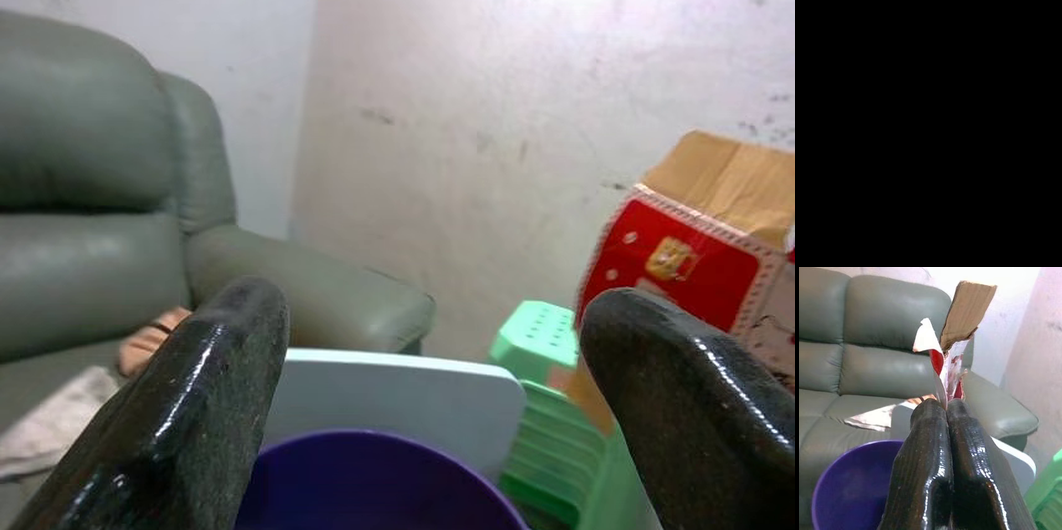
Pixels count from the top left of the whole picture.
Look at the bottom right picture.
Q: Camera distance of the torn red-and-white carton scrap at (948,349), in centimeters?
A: 10.7 cm
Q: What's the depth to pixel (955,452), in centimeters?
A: 6.4 cm
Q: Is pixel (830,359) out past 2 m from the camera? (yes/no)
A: no
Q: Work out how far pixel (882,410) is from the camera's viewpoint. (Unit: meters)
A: 0.933 m
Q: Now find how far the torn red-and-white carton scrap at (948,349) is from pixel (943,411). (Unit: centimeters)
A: 3.4 cm
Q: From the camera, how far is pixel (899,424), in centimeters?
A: 62.9 cm
